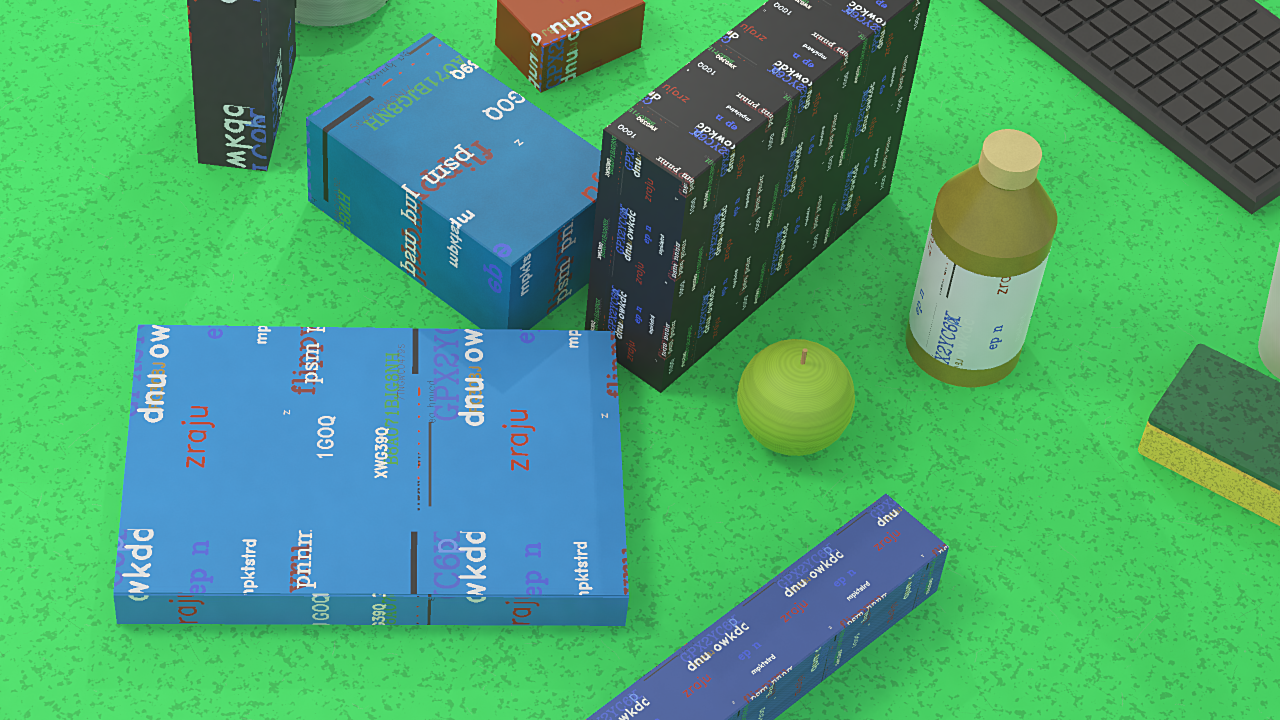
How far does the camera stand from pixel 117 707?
1.308 metres

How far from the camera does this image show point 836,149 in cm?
146.1

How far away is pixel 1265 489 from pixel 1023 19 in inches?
14.49

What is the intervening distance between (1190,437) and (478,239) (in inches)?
15.12

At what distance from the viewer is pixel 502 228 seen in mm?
1433

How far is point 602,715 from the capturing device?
4.196 ft

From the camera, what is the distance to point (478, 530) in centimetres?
135.9

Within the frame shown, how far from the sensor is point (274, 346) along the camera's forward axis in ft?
4.674

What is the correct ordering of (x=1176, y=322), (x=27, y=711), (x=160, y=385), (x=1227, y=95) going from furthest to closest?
(x=1227, y=95)
(x=1176, y=322)
(x=160, y=385)
(x=27, y=711)

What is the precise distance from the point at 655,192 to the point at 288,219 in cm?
25.9

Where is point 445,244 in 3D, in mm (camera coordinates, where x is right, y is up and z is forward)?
(-103, 61, 1450)

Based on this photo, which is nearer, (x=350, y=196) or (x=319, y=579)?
(x=319, y=579)

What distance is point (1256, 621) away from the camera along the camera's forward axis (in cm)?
139.1

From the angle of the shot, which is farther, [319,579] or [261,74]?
[261,74]

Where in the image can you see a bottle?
(982, 265)

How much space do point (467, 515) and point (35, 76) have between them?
41.0cm

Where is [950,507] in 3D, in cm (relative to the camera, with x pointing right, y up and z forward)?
(16.1, -7.7, 142.3)

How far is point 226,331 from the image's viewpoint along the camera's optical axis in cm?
142.9
